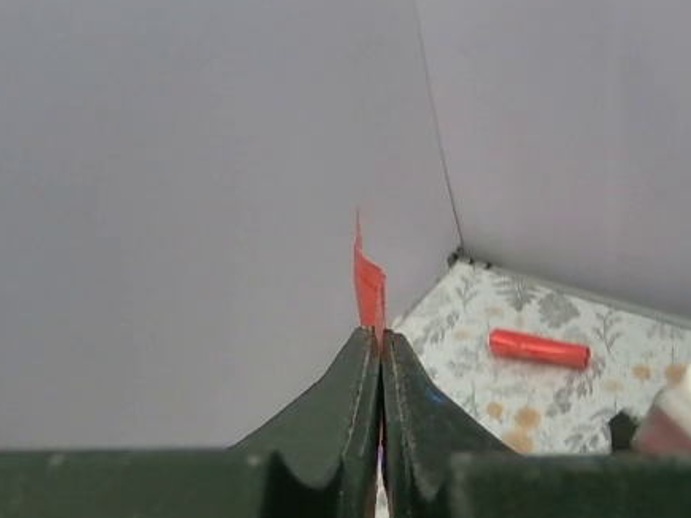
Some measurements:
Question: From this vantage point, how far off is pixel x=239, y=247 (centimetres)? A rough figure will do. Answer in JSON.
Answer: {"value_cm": 66}

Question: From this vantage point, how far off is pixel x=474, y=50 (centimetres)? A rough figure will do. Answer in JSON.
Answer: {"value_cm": 75}

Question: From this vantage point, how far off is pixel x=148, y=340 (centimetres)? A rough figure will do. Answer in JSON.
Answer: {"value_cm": 60}

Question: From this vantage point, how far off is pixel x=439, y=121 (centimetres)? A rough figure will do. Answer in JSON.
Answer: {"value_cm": 85}

